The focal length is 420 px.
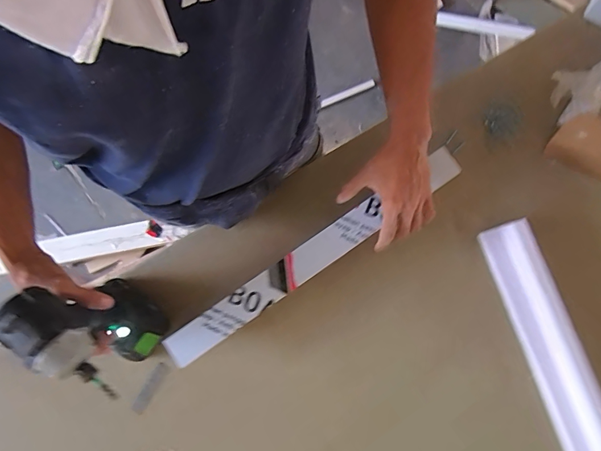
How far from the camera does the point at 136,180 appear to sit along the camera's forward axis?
17.56 inches

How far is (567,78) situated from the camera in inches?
26.22

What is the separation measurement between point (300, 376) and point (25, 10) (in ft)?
1.915

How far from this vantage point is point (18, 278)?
1.625 ft

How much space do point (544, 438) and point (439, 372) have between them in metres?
0.160

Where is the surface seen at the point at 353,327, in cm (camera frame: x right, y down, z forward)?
(8.5, 16.5, 67.3)

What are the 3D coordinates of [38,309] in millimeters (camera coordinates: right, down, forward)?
(-278, 89, 447)

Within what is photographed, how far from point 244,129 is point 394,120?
20.0 centimetres

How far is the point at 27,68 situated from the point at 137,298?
1.439 feet

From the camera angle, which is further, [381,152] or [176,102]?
[381,152]

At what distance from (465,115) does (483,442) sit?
1.637 ft

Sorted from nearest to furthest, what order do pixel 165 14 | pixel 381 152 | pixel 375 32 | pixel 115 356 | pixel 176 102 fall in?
pixel 165 14
pixel 176 102
pixel 375 32
pixel 381 152
pixel 115 356

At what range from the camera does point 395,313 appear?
66.7 centimetres

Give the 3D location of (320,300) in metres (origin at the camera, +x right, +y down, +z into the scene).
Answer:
(0.033, 0.122, 0.685)

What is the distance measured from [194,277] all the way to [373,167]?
1.102 ft

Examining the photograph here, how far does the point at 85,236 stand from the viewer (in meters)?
1.386

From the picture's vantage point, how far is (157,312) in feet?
2.101

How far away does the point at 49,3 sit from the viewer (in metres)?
0.209

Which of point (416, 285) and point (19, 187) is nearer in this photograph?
point (19, 187)

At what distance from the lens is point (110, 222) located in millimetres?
1432

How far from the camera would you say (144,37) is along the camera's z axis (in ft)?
0.838

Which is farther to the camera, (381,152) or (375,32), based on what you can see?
(381,152)

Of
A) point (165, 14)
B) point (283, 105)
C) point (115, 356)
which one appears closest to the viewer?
point (165, 14)
